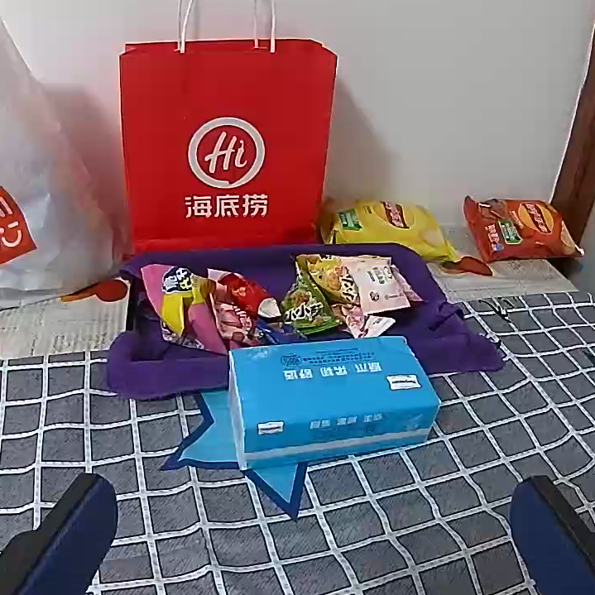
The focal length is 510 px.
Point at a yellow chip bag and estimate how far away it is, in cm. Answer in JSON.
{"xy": [371, 220], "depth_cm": 66.2}
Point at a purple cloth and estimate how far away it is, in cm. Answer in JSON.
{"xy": [146, 366], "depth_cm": 41.4}
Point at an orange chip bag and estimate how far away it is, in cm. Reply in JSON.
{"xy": [509, 227], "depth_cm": 71.7}
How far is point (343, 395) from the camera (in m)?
0.38
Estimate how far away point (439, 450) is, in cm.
41.5
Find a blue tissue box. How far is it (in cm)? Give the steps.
Location: (302, 400)
Edge pixels: (230, 409), (432, 387)
Size in pixels = sqrt((432 - 230)**2 + (409 - 387)**2) = 203 px
Actual size ~ 15.7 cm
Depth = focal length * actual size / size in pixels = 510 * 15.7 / 203 = 39.4 cm
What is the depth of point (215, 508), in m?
0.35
